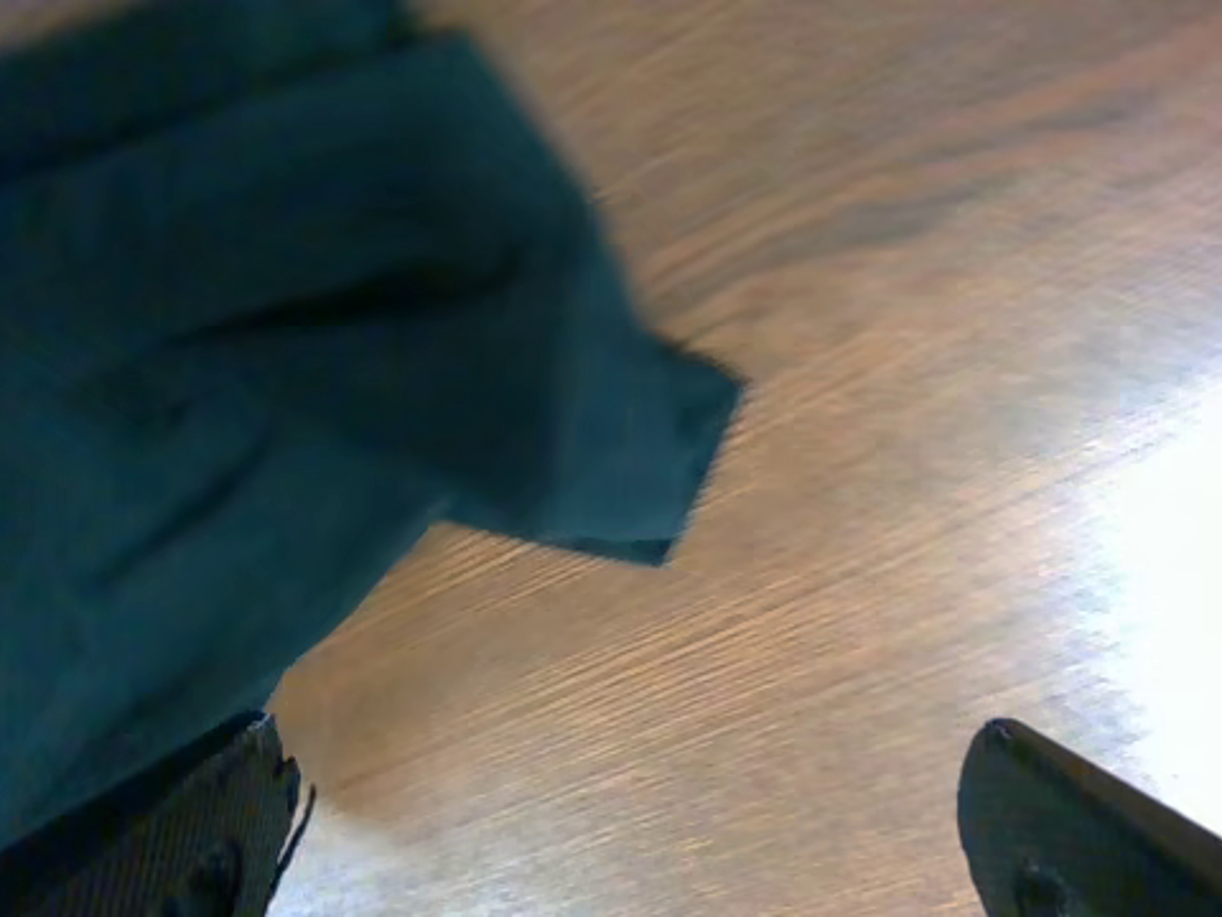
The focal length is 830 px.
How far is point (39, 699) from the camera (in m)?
0.288
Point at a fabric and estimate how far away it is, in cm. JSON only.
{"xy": [232, 334], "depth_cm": 24.4}
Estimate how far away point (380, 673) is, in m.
0.260
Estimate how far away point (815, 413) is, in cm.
21.8
